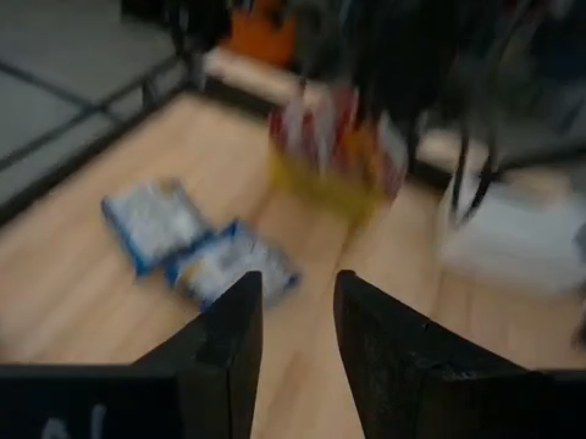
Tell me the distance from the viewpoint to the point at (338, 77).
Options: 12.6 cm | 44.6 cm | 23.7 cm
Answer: 44.6 cm
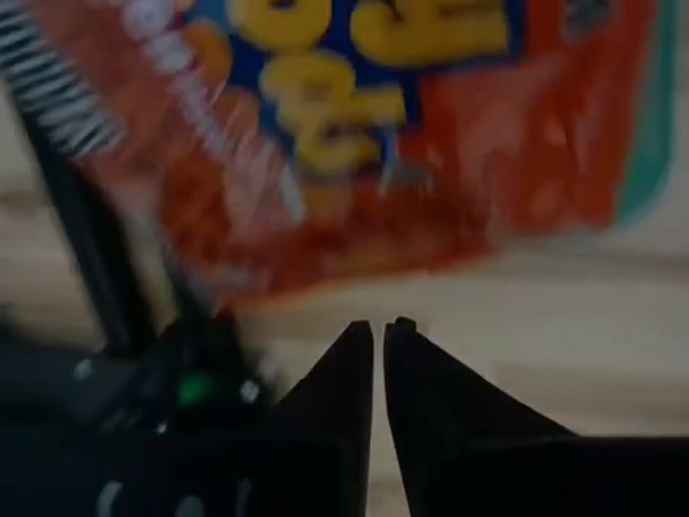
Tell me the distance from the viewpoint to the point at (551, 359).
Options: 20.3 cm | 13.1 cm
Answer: 20.3 cm
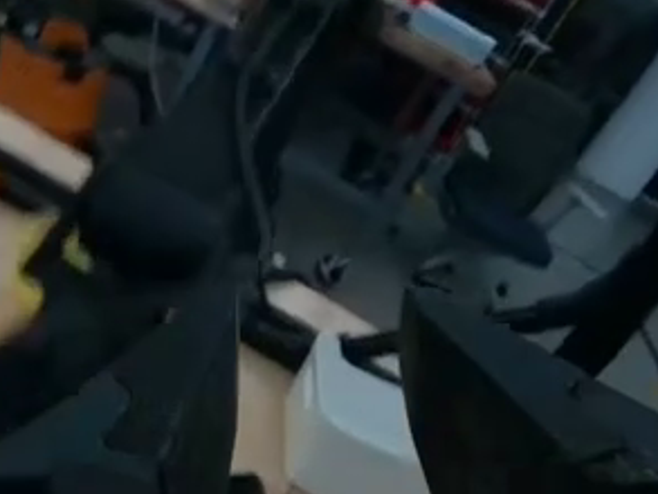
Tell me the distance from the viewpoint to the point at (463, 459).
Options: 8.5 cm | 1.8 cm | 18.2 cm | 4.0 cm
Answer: 8.5 cm
